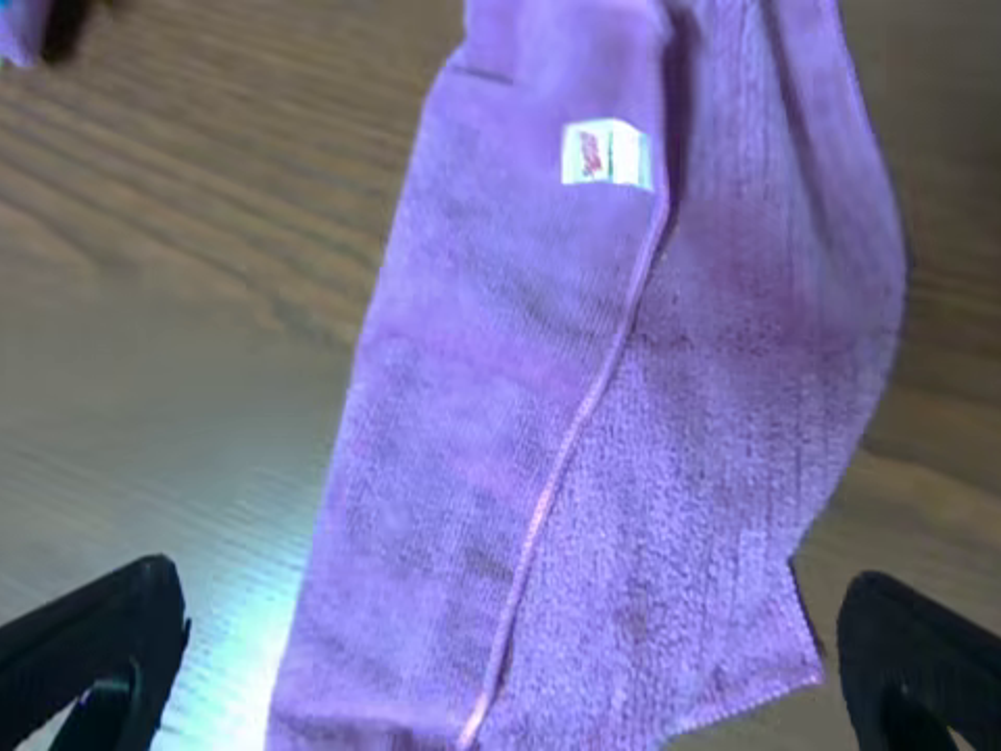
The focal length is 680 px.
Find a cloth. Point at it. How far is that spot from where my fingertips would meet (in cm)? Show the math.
Where the fingertips would meet: pixel (505, 621), depth ~ 9.5 cm
Cloth: pixel (630, 336), depth ~ 24.4 cm
Ahead = object depth - fingertip depth = 24.4 - 9.5 = 14.9 cm
Right of the fingertips ~ 4.5 cm
Down from the fingertips ~ -4.8 cm
Straight-line distance = sqrt(ahead**2 + right**2 + down**2) = sqrt(14.9**2 + 4.5**2 + (-4.8)**2) = 16.3 cm
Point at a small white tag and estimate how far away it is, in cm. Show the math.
Position in the image: (607, 149)
Opposite edges: (564, 148), (649, 156)
Apparent size = sqrt((649 - 564)**2 + (156 - 148)**2) = 85 px
True size ~ 3.2 cm
Depth = focal length * true size / apparent size = 680 * 3.2 / 85 = 25.6 cm
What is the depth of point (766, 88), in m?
0.248
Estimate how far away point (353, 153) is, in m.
0.269
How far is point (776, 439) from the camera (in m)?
0.232
